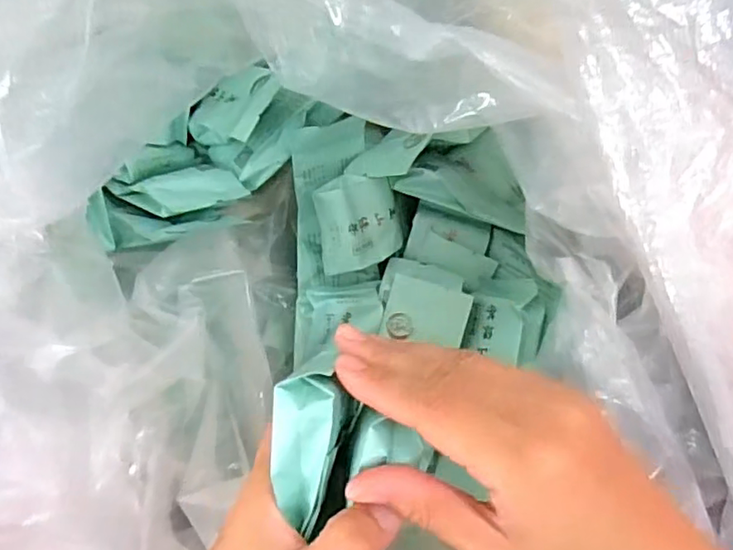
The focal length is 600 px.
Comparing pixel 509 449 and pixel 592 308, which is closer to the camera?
pixel 509 449

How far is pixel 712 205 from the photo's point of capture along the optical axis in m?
0.207

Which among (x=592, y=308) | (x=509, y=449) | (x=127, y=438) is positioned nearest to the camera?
(x=509, y=449)

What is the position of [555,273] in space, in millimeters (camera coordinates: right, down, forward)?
(94, -1, 297)

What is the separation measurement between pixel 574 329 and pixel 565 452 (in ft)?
0.364

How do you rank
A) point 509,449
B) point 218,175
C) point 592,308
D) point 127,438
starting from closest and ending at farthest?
point 509,449, point 592,308, point 127,438, point 218,175

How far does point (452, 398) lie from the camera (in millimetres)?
208

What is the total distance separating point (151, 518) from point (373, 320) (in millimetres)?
177

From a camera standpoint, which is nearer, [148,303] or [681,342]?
[681,342]

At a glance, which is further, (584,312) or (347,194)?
(347,194)

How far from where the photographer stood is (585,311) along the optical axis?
28.9cm

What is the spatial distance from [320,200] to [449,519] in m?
0.225

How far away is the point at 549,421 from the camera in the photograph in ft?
0.655

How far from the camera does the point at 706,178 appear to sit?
20.5cm

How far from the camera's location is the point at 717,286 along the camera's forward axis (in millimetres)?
213

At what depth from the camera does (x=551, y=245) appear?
296 millimetres

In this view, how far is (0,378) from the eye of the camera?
0.241 m

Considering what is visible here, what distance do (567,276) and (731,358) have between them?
8.8 centimetres

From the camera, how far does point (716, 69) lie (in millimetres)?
199

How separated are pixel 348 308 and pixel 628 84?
0.233 meters

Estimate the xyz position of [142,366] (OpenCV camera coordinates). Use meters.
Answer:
(-0.120, 0.049, 0.320)

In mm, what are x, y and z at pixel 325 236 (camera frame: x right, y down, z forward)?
(-27, -25, 387)

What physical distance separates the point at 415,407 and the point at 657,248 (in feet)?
0.334
